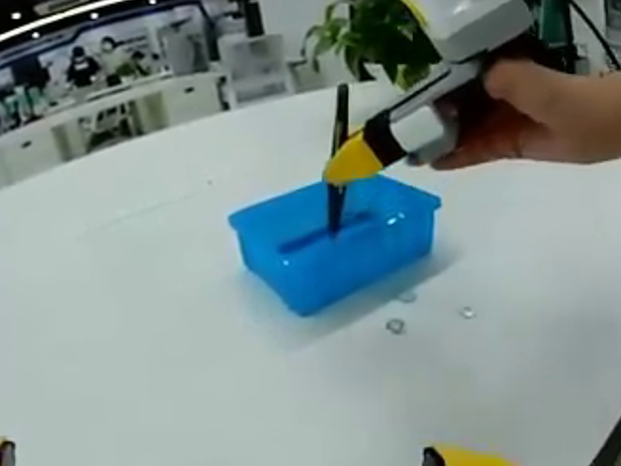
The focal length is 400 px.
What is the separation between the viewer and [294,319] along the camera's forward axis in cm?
31.4

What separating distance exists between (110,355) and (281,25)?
11.703 feet

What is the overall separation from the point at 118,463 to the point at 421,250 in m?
0.306

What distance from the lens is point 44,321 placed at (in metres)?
0.327

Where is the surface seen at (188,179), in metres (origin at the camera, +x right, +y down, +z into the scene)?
(-0.200, -0.091, 0.636)

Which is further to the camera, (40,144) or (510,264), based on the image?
(40,144)

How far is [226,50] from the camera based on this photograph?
8.454 ft

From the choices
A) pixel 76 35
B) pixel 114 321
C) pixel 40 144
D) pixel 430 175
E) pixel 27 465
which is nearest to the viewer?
pixel 27 465

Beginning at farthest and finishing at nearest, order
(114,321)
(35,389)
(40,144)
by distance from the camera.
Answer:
(40,144)
(114,321)
(35,389)

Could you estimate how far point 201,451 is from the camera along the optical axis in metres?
0.208

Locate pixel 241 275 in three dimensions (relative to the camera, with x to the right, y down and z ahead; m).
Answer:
(-0.065, 0.041, 0.374)

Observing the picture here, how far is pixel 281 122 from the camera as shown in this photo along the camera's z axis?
92.1 centimetres

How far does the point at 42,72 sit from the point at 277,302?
206.47 inches

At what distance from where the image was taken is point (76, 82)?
410.2cm

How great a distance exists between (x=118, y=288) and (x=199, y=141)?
56.0cm

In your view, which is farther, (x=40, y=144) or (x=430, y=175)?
(x=40, y=144)

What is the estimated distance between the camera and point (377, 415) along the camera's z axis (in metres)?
0.226

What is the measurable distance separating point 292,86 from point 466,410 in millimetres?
2906

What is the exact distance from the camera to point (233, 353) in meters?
0.283

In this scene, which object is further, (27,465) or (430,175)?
(430,175)

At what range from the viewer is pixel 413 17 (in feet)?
2.010

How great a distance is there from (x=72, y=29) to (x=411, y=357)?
5.358m

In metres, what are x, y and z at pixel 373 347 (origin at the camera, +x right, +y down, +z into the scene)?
(0.048, 0.081, 0.279)
